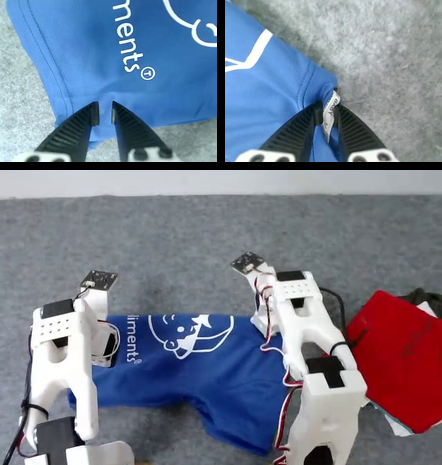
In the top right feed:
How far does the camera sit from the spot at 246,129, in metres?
~0.129 m.
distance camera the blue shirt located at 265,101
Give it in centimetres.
~12.3 cm.
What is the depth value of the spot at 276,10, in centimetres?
~11.0 cm.
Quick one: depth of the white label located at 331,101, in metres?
~0.121 m.
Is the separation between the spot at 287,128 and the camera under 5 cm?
No.
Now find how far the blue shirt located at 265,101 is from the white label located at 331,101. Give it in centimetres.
~5.2 cm.
